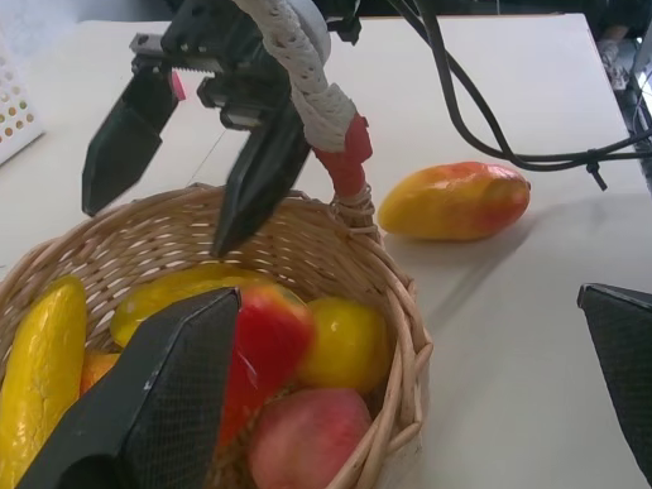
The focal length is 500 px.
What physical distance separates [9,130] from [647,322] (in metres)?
0.654

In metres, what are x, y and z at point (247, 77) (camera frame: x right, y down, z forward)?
(-0.031, -0.065, 0.201)

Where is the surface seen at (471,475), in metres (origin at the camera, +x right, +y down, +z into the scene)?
(0.071, 0.113, 0.234)

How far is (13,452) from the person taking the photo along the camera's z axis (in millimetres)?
196

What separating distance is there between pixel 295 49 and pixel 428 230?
0.216 meters

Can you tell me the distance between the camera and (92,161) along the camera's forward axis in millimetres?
228

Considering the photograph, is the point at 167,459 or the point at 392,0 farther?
the point at 392,0

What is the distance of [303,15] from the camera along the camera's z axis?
0.526 ft

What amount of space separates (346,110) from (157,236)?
153mm

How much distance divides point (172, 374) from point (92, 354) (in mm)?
219

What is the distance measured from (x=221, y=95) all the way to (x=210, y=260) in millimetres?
108

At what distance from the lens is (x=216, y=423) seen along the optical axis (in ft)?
0.276

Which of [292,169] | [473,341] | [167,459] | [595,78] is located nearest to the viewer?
[167,459]

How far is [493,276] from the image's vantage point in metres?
0.335

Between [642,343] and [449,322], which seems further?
[449,322]

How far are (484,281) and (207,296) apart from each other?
0.898ft

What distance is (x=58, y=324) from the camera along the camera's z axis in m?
0.235

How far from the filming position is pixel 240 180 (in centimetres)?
18.5

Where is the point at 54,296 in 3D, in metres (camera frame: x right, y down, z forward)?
(-0.129, 0.025, 0.243)

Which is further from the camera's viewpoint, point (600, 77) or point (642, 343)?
point (600, 77)

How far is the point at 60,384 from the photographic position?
0.220 metres

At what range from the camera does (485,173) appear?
0.340 m

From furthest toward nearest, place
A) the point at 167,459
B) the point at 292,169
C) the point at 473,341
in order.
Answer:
the point at 473,341
the point at 292,169
the point at 167,459
